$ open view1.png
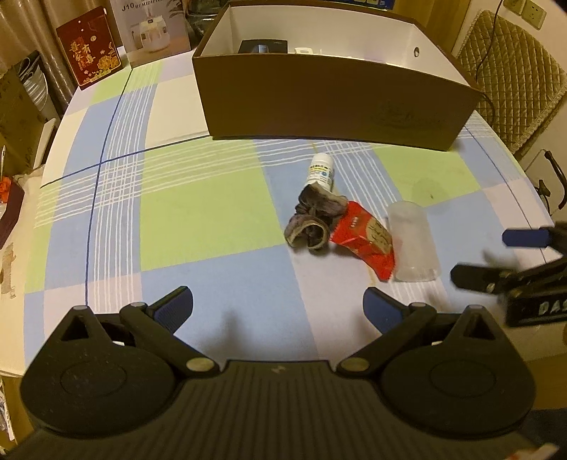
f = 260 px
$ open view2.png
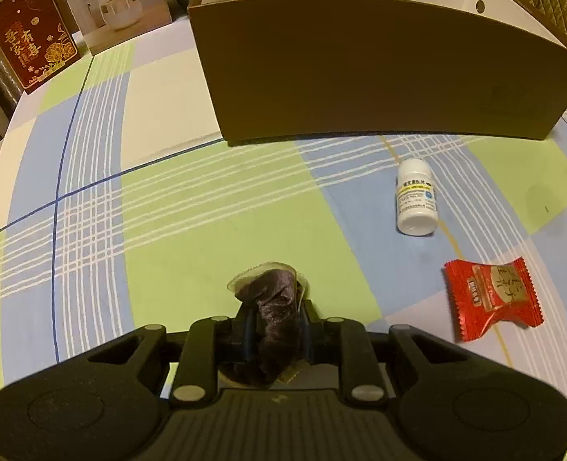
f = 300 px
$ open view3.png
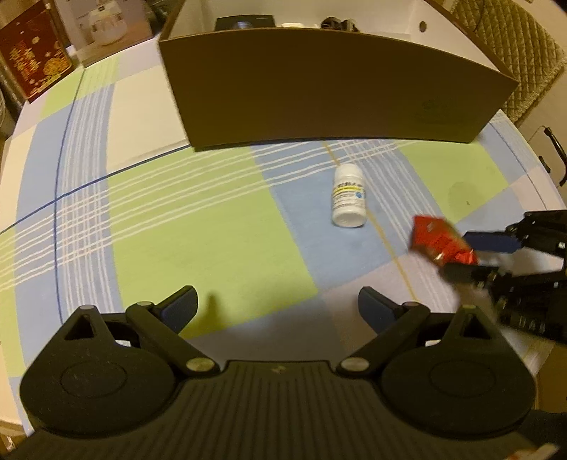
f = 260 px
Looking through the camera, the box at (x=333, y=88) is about 7.4 inches away.
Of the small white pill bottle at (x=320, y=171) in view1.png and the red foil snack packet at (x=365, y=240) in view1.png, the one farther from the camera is the small white pill bottle.
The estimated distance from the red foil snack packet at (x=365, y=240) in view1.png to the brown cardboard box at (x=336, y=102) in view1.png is 6.3 inches.
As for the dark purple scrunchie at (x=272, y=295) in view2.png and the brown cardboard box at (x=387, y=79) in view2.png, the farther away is the brown cardboard box.
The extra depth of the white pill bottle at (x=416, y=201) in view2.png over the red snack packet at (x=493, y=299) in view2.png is 1.4 inches.
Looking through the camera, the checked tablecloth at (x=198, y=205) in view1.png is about 10.9 inches away.
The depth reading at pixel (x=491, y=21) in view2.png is 5.0 inches.
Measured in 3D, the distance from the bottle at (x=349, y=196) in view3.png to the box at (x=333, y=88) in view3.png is 3.4 inches.
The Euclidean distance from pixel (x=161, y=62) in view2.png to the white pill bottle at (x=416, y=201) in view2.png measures 12.7 inches.
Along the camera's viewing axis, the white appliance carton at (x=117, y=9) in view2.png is 11.6 inches out.
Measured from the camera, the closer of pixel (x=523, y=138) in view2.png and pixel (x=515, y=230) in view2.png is pixel (x=515, y=230) in view2.png.
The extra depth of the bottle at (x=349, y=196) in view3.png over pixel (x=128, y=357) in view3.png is 5.5 inches.
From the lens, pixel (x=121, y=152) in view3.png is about 9.3 inches away.
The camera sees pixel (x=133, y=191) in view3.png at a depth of 8.6 inches.
